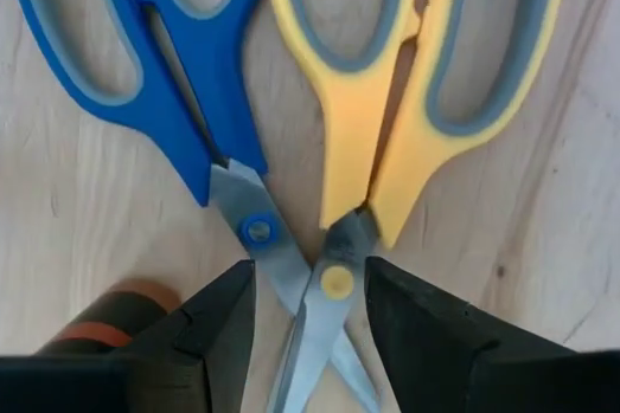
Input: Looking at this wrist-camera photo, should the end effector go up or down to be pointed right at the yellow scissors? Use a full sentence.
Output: For the fingers to point right at the yellow scissors, the wrist-cam view says move up.
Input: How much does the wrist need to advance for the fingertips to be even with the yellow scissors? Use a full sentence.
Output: To be level with the yellow scissors, the gripper must still advance 0.6 centimetres.
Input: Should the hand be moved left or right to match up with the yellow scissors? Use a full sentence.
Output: Relative to my fingers, the yellow scissors is on my right.
